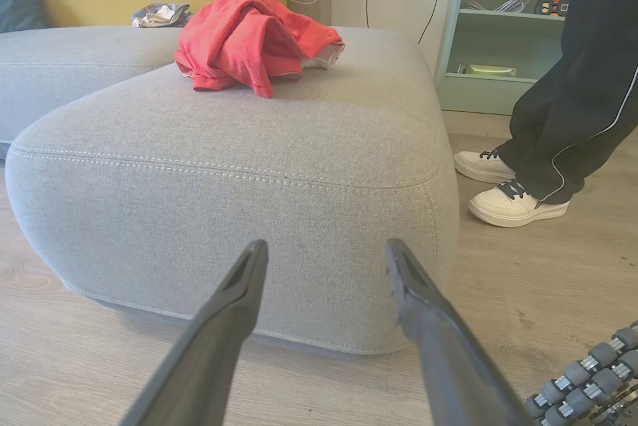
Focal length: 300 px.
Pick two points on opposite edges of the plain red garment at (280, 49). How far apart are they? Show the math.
Actual span ≈ 21.2 cm
Edge pixels: (179, 39), (339, 56)
Span in the image = √((339 − 179)² + (56 − 39)²) = 161 px
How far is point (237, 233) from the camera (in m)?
0.30
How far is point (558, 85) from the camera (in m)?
0.61
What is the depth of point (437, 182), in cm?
29.8
